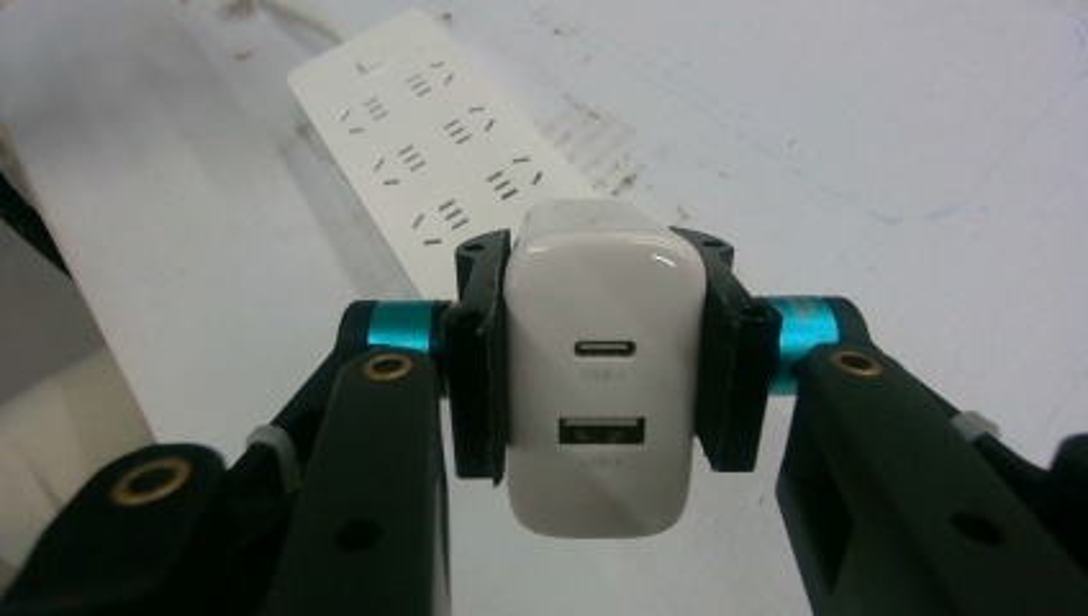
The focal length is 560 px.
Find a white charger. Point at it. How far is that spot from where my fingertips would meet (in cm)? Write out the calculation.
Where the fingertips would meet: at (587, 340), depth ≈ 11.2 cm
White charger: at (604, 368), depth ≈ 9.5 cm
Ahead = object depth − fingertip depth = 9.5 − 11.2 = -1.7 cm
Right of the fingertips ≈ 0.2 cm
Down from the fingertips ≈ 0.4 cm
Straight-line distance = √(ahead² + right² + down²) = √((-1.7)² + 0.2² + 0.4²) = 1.8 cm
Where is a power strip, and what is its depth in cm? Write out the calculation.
Pixel: (424, 142)
Opposite edges: (357, 196), (500, 90)
Span in pixels = √((500 − 357)² + (196 − 90)²) = 178 px
True span ≈ 8.6 cm
Depth = focal length × true span / span in pixels = 560 × 8.6 / 178 = 27.1 cm
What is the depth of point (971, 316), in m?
0.220
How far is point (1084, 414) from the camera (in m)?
0.198
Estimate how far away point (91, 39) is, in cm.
39.7
